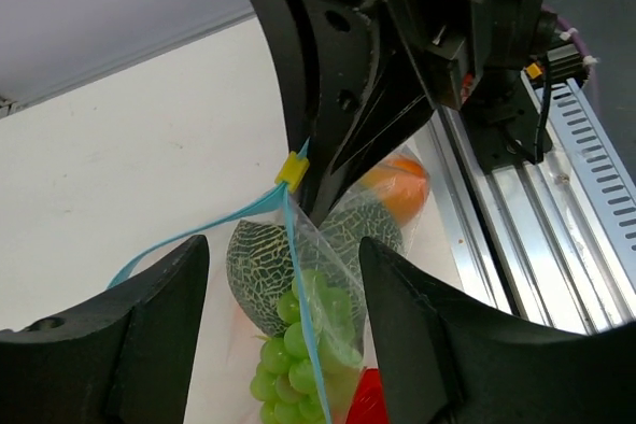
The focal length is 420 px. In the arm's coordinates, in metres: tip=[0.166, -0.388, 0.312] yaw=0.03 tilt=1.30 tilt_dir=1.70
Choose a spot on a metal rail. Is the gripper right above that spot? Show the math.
Metal rail: pixel (582, 181)
Spot straight below the gripper: (328, 284)
Gap right in the image ≈ 0.198 m
Gap up in the image ≈ 0.136 m
Image right, in the arm's axes = (cos(yaw), sin(yaw)) = (cos(0.03), sin(0.03)) = (1.000, 0.030)
Image up, in the arm's axes = (-sin(yaw), cos(yaw)) = (-0.030, 1.000)
Move = gap right · image right + gap up · image up = 0.198 · (1.000, 0.030) + 0.136 · (-0.030, 1.000) = (0.194, 0.142) m
Goal = tip + move = (0.166, -0.388) + (0.194, 0.142) = (0.360, -0.246) m
Length of the move = √(0.194² + 0.142²) = 0.240 m
Lined up (within 0.02 m)? 0.240 ≥ 0.02, so no
